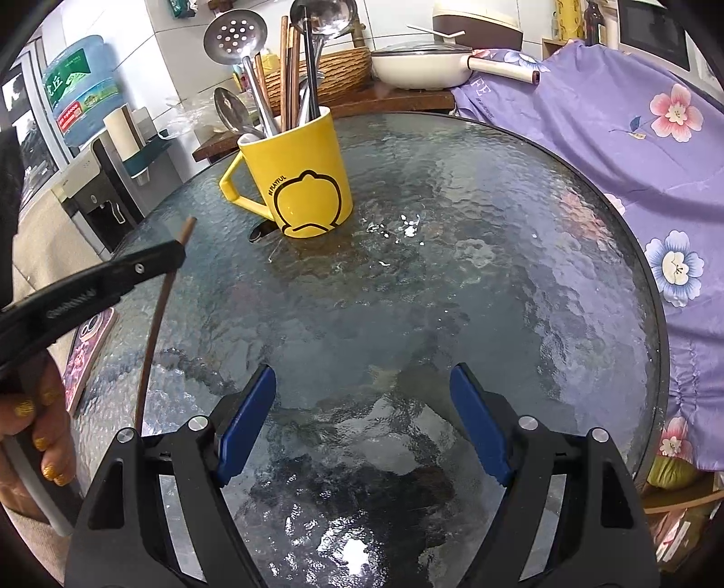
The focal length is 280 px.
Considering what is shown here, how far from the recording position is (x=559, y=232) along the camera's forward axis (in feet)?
0.67

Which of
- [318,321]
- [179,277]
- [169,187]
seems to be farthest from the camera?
[169,187]

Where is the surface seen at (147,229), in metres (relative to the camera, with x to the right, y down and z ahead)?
(-0.391, -0.115, 0.392)

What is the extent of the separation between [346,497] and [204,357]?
0.15m

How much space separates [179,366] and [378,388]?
165 millimetres

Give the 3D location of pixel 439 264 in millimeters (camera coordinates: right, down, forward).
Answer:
(59, -21, 206)

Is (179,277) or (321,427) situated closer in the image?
(321,427)

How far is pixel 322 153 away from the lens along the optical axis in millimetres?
204

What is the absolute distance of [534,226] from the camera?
213mm

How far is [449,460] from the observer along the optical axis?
122mm

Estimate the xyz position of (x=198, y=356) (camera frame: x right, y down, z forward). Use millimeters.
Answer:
(-131, 52, 194)

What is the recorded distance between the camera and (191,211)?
0.38 m

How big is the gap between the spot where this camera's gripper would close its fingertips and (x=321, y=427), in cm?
5.1

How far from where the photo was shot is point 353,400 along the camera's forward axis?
154mm

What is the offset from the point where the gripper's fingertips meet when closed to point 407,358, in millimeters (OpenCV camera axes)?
(27, 4, 35)

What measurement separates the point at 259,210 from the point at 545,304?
10.58 inches

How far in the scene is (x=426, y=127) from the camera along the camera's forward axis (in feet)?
1.30

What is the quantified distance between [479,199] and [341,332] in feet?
0.62

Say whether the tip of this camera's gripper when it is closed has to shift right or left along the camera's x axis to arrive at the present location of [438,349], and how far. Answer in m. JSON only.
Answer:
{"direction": "right", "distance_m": 0.046}

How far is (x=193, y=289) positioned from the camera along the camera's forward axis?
248mm

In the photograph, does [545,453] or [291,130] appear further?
[291,130]

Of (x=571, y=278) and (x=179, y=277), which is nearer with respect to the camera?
(x=571, y=278)

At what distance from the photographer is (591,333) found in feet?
0.47

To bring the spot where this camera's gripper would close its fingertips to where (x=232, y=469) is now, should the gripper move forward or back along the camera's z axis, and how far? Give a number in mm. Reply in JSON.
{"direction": "back", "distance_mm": 65}

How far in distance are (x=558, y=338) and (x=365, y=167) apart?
29.2cm

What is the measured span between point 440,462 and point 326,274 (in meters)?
0.16

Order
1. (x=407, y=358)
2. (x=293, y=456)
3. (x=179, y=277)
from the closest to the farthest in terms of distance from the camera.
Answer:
(x=293, y=456) → (x=407, y=358) → (x=179, y=277)
